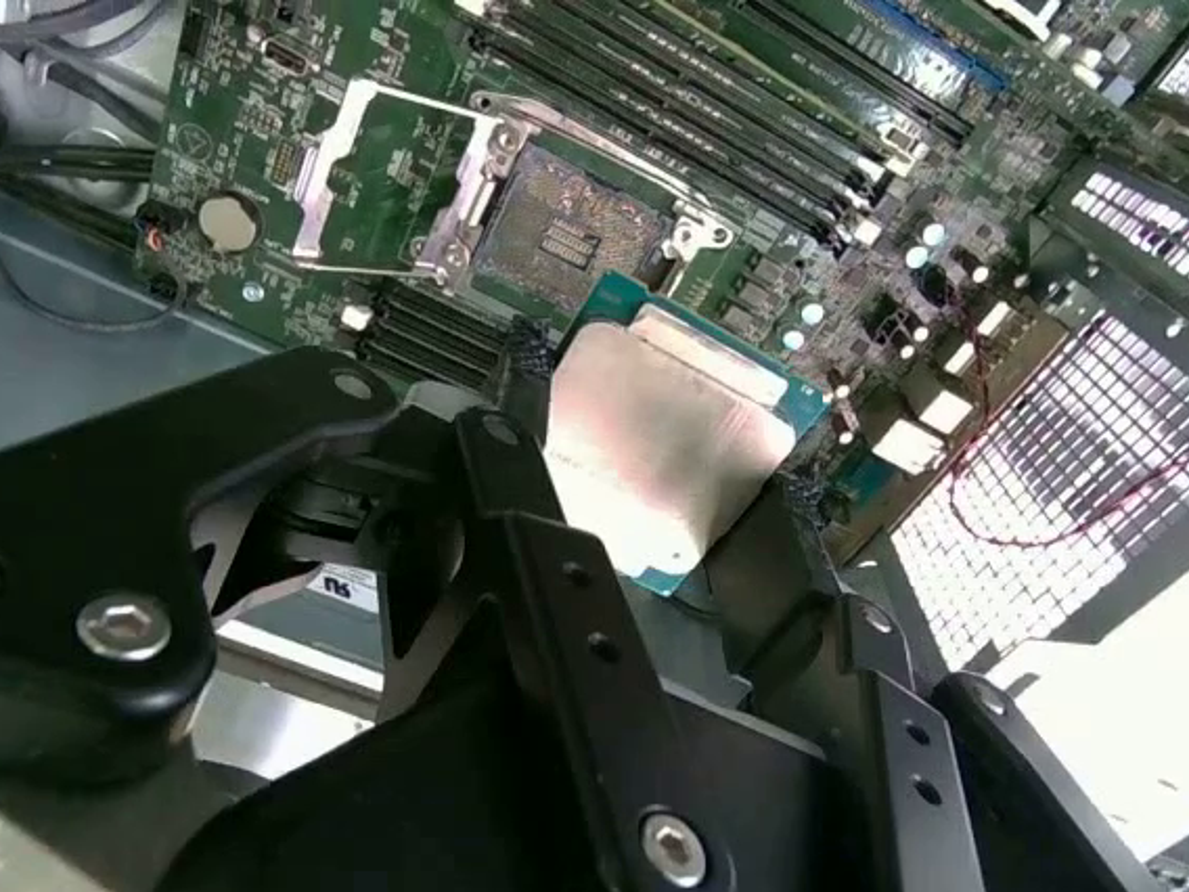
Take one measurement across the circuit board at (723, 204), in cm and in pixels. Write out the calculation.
True span ≈ 31.8 cm
Opposite edges: (149, 204), (1037, 204)
Span in pixels = 1037 − 149 = 888 px
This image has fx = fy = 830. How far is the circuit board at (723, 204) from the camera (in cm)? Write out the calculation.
Distance from the camera = focal length × true span / span in pixels = 830 × 31.8 / 888 = 29.7 cm
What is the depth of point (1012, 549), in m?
0.271
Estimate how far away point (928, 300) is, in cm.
31.1
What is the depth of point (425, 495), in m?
0.105
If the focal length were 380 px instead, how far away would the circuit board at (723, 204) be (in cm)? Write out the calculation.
Distance from the camera = focal length × true span / span in pixels = 380 × 31.8 / 888 = 13.6 cm
